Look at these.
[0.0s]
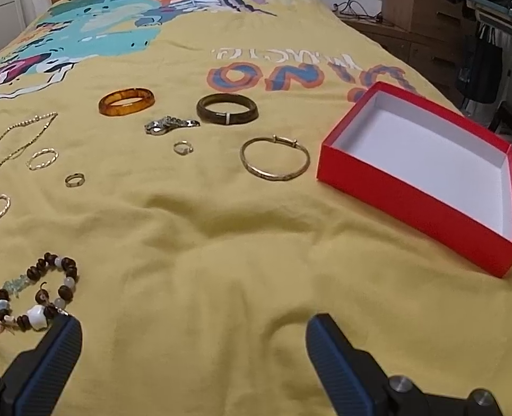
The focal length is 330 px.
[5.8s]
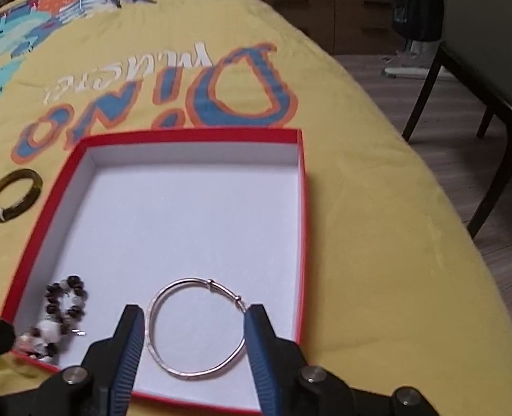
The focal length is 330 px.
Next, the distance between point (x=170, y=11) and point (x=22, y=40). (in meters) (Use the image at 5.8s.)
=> 0.540 metres.
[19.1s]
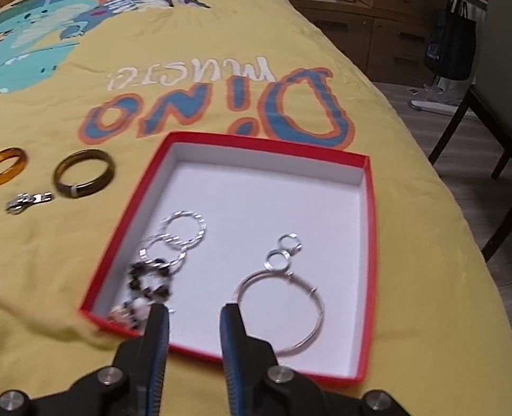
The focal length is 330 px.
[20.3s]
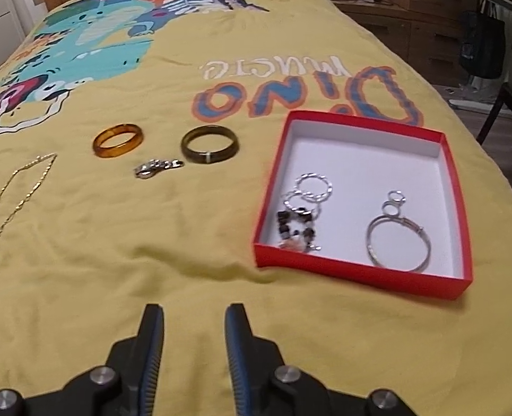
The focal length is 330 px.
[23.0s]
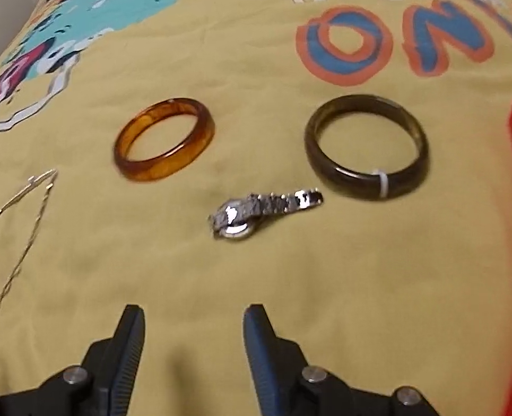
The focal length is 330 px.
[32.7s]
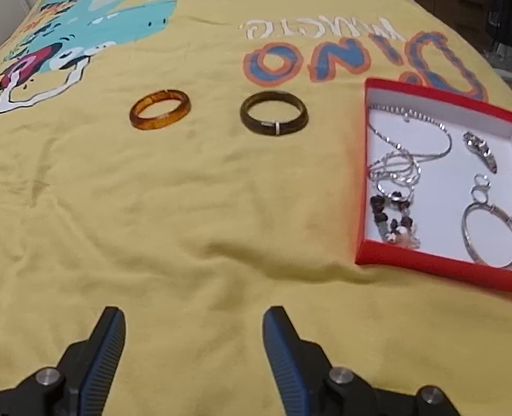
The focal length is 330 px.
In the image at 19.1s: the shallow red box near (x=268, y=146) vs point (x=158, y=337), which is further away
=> The shallow red box near (x=268, y=146).
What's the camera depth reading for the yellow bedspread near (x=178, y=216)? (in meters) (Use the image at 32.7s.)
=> 0.280 metres.
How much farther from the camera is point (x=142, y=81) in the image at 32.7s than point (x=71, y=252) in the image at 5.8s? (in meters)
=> 0.183 metres.
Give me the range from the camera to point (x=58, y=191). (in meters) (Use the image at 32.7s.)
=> 0.320 metres.
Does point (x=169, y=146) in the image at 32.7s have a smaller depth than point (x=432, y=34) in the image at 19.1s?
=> Yes.
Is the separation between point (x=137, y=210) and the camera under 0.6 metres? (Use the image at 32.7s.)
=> Yes.
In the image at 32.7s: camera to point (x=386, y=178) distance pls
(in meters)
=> 0.293 metres.
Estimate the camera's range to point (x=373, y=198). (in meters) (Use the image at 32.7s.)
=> 0.277 metres.
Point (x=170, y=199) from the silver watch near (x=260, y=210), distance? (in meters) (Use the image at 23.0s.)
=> 0.059 metres.
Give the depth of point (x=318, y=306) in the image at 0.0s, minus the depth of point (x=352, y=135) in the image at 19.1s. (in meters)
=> -0.213 metres.
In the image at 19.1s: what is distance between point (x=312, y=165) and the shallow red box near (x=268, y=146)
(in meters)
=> 0.047 metres.
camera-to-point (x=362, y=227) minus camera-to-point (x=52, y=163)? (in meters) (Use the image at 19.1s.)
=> -0.058 metres.
